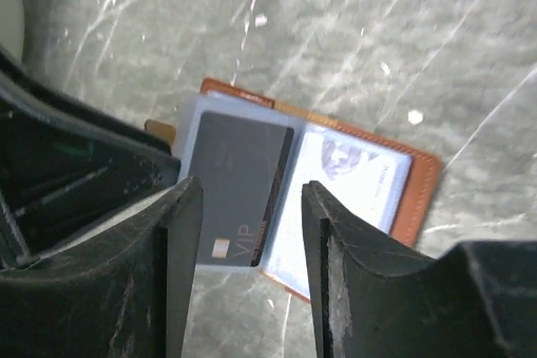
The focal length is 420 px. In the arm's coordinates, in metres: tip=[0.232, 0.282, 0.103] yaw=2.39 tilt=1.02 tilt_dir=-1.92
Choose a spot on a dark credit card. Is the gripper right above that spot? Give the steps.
Dark credit card: at (240, 156)
Spot straight below the gripper: (348, 171)
Gap right in the image ~ -0.051 m
Gap up in the image ~ 0.007 m
Image right, in the arm's axes = (cos(yaw), sin(yaw)) = (cos(2.39), sin(2.39)) = (-0.731, 0.683)
Image up, in the arm's axes = (-sin(yaw), cos(yaw)) = (-0.683, -0.731)
Move = gap right * image right + gap up * image up = -0.051 * (-0.731, 0.683) + 0.007 * (-0.683, -0.731) = (0.032, -0.040) m
New position = tip + move = (0.232, 0.282) + (0.032, -0.040) = (0.264, 0.242) m
Length of the move = sqrt(0.032**2 + (-0.040)**2) = 0.051 m
Lined up (within 0.02 m)? 0.051 >= 0.02, so no
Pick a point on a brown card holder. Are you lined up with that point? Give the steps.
Brown card holder: at (424, 171)
Spot straight below the gripper: (348, 171)
Gap right in the image ~ 0.036 m
Gap up in the image ~ 0.001 m
Image right, in the arm's axes = (cos(yaw), sin(yaw)) = (cos(2.39), sin(2.39)) = (-0.731, 0.683)
Image up, in the arm's axes = (-sin(yaw), cos(yaw)) = (-0.683, -0.731)
Move = gap right * image right + gap up * image up = 0.036 * (-0.731, 0.683) + 0.001 * (-0.683, -0.731) = (-0.027, 0.024) m
New position = tip + move = (0.232, 0.282) + (-0.027, 0.024) = (0.205, 0.306) m
Length of the move = sqrt((-0.027)**2 + 0.024**2) = 0.036 m
Lined up (within 0.02 m)? 0.036 >= 0.02, so no
